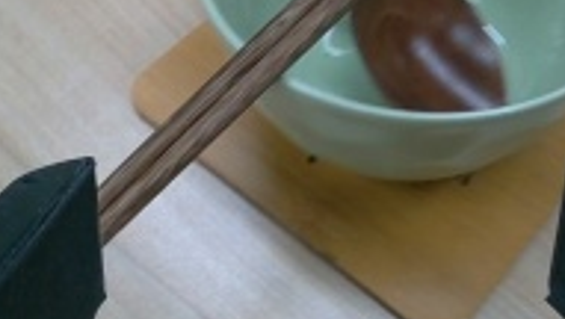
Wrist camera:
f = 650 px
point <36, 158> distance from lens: 0.22 meters
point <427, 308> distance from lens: 0.18 meters
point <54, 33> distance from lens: 0.25 meters
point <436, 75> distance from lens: 0.19 meters
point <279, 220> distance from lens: 0.20 meters
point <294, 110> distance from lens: 0.16 meters
